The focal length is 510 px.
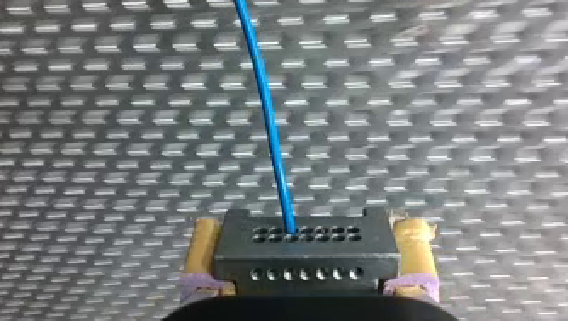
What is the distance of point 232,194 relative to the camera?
289mm

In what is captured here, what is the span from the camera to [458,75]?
22.4 centimetres

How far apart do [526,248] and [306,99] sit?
5.65 inches

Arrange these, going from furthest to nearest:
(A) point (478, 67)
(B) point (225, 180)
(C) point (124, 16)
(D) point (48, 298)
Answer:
(D) point (48, 298)
(B) point (225, 180)
(C) point (124, 16)
(A) point (478, 67)

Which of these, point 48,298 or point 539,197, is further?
point 48,298

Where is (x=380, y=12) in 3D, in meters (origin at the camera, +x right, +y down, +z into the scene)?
(0.041, -0.062, 0.215)

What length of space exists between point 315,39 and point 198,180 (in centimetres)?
10.8

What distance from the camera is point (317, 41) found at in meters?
0.23

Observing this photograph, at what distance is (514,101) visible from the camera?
0.23 meters

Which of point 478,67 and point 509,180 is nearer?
point 478,67

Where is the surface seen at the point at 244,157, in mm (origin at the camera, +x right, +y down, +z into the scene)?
(-21, -2, 273)

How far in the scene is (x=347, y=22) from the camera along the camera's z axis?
0.724 feet

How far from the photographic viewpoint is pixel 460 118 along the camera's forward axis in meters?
0.23

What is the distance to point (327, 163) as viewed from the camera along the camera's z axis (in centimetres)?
26.4

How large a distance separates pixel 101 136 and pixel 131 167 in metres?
0.02

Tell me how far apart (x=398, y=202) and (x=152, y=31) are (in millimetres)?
150

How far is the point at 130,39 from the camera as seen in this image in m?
0.25
